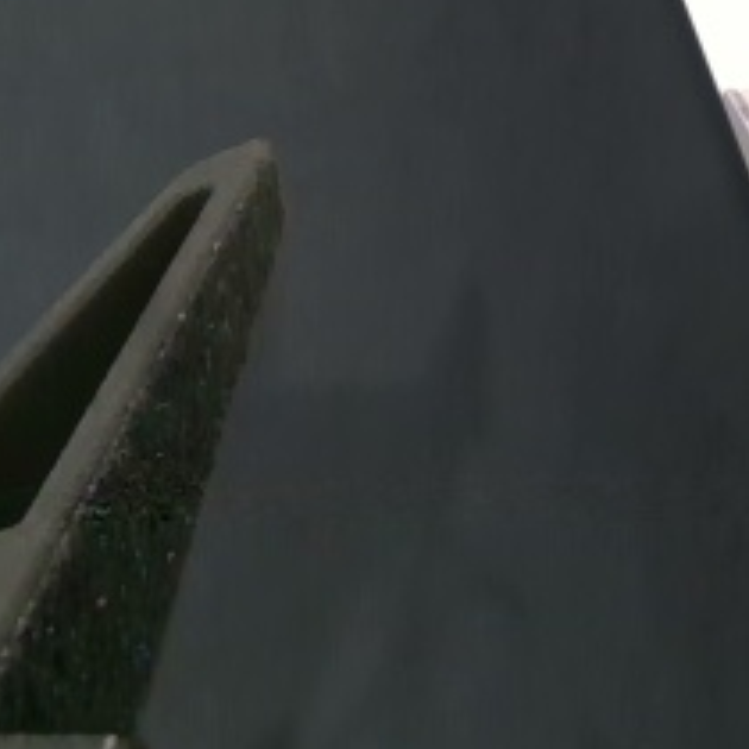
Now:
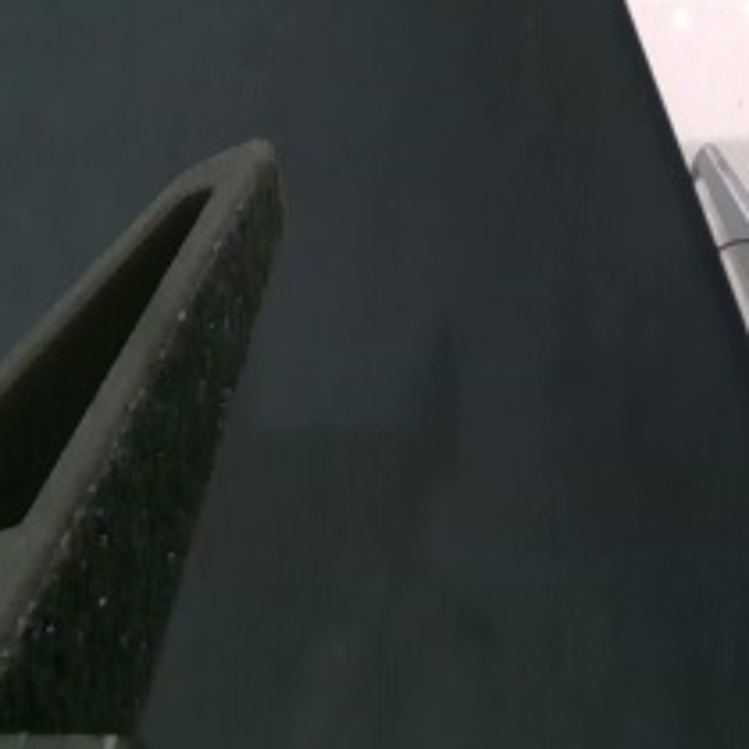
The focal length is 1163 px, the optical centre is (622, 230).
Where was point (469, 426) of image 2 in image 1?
[496, 369]
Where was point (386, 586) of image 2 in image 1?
[413, 535]
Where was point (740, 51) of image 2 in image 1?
out of view
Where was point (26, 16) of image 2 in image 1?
out of view
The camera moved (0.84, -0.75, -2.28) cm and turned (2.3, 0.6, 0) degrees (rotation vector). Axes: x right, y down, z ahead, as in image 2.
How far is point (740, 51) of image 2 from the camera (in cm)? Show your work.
In image 1: out of view, so can't triangulate
Estimated depth ≈ 158.9 cm
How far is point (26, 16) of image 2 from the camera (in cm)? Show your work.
In image 1: out of view, so can't triangulate
Estimated depth ≈ 48.7 cm
